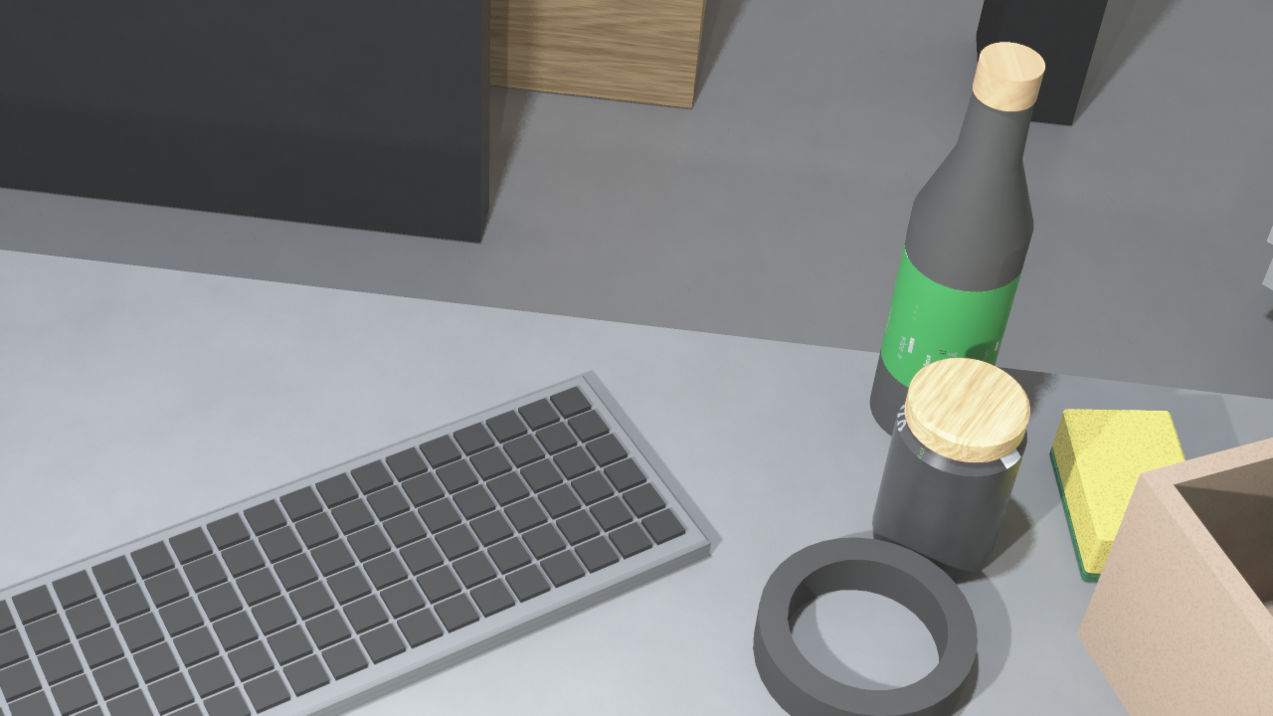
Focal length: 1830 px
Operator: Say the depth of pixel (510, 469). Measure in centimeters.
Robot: 92.7cm or so.
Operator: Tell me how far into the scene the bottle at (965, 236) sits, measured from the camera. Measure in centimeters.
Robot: 87.5cm.
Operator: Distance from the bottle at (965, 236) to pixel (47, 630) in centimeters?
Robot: 46.7cm
